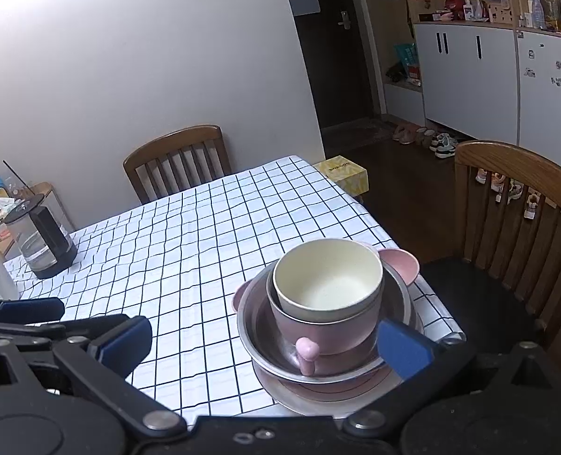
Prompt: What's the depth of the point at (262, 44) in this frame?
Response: 4.5 ft.

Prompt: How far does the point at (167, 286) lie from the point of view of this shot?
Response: 2.0 ft from the camera.

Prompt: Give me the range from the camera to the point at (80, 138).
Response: Close to 4.4 ft.

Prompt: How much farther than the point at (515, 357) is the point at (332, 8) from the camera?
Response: 8.9 ft farther.

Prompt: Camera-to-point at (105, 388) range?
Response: The depth is 0.2 ft.

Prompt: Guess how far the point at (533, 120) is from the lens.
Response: 5.1 ft.

